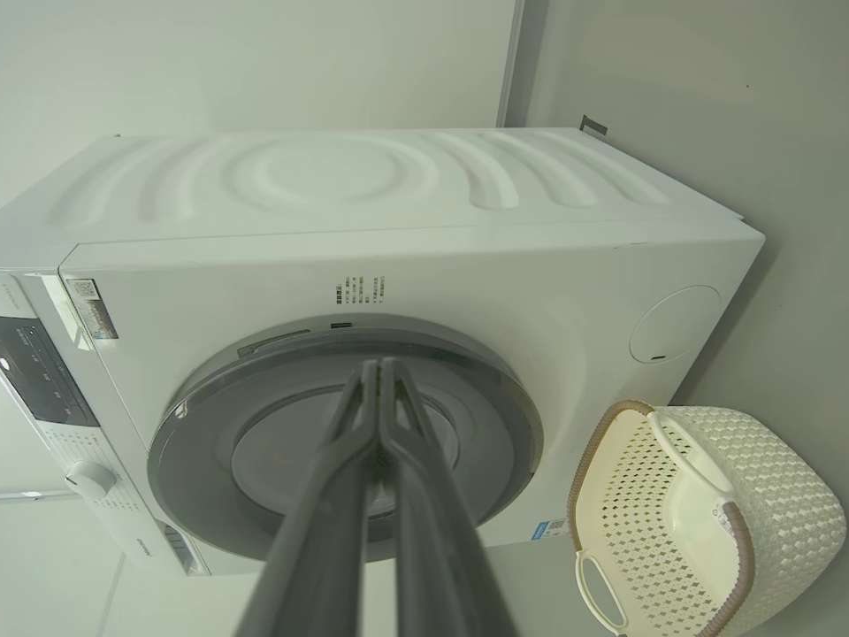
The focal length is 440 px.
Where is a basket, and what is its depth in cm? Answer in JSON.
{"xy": [757, 542], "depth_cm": 33.3}
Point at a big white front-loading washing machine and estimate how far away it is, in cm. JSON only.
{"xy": [179, 290], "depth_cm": 38.1}
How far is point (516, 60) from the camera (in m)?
0.880
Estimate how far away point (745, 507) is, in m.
0.345
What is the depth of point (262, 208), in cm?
42.3
